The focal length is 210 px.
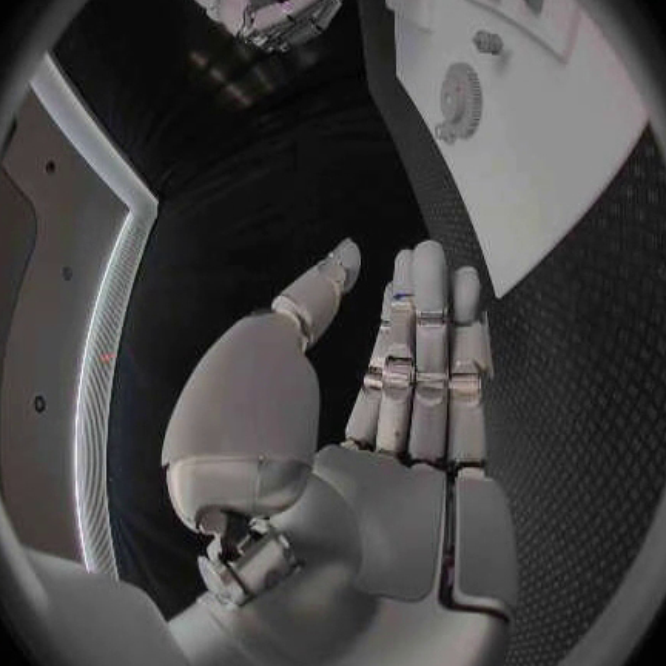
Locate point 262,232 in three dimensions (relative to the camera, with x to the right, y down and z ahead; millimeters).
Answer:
(-366, -420, 1016)

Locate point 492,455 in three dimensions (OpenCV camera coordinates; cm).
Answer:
(20.2, 12.6, 20.6)

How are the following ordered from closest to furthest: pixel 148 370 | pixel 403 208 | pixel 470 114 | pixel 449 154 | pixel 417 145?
1. pixel 470 114
2. pixel 449 154
3. pixel 417 145
4. pixel 403 208
5. pixel 148 370

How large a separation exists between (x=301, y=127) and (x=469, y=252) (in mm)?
1393

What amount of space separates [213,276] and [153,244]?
1050 mm

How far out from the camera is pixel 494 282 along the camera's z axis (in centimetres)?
17.5

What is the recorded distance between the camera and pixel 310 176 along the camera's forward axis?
1.000 m

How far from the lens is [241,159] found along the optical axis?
48.55 inches

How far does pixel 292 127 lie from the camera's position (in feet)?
3.764

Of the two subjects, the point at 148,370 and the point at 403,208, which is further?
the point at 148,370

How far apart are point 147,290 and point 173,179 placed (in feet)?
3.066

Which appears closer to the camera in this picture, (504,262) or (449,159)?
(504,262)

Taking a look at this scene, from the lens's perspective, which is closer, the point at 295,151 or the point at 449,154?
the point at 449,154

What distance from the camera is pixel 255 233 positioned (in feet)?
3.383

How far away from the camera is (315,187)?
97.5 centimetres

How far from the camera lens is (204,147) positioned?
1.272 metres

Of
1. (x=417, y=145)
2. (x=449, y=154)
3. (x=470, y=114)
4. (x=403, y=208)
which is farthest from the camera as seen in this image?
(x=403, y=208)

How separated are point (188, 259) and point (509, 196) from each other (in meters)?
1.546

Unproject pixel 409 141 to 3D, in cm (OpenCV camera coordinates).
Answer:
(14.6, -29.5, 32.5)

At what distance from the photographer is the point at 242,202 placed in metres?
1.121

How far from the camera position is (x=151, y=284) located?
127.7 cm

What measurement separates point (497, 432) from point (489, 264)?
0.515ft

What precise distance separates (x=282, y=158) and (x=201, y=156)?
926 mm
